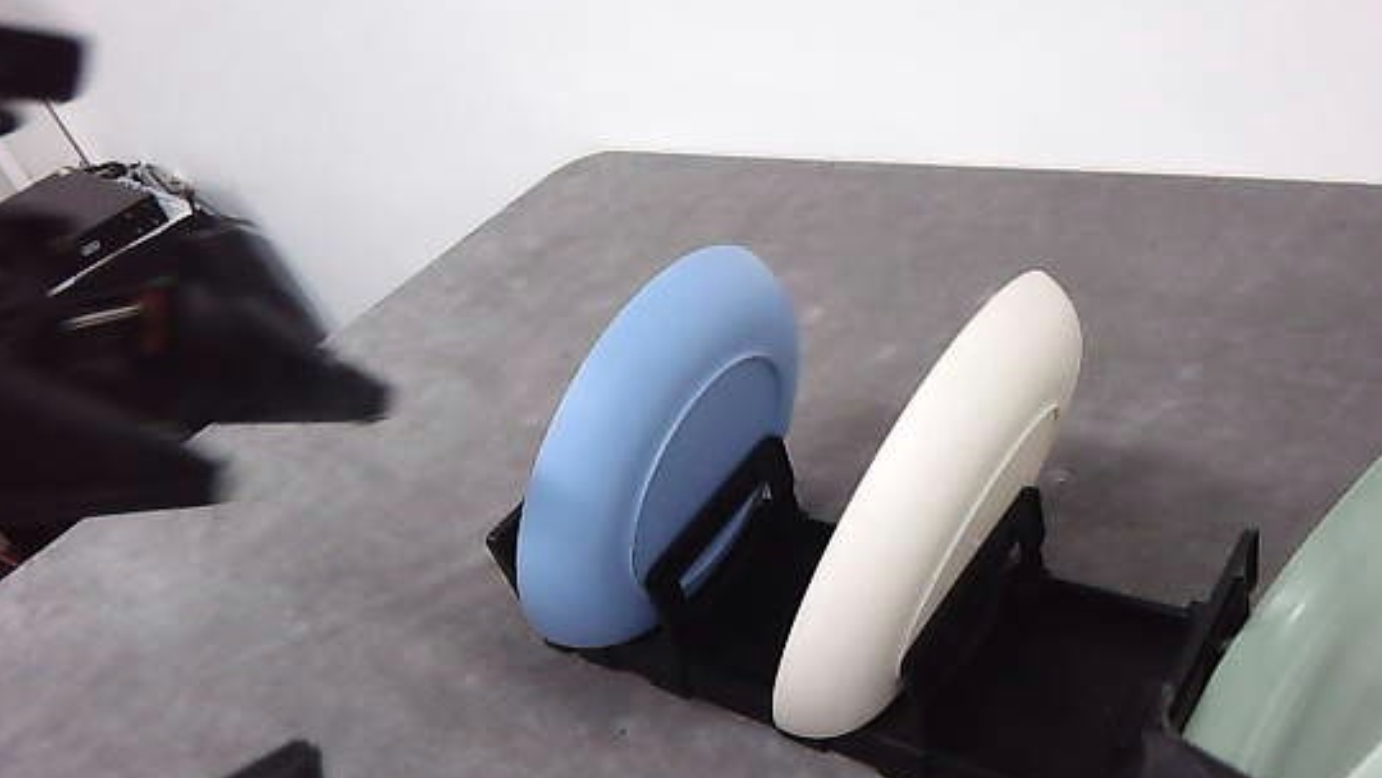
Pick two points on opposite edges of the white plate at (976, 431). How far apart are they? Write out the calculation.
Real span ≈ 17.6 cm
Edge pixels: (785, 727), (1064, 298)
Span in pixels = √((1064 - 785)² + (727 - 298)²) = 512 px
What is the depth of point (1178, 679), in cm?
40.4
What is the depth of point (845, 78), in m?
0.880
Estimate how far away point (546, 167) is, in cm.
118.9
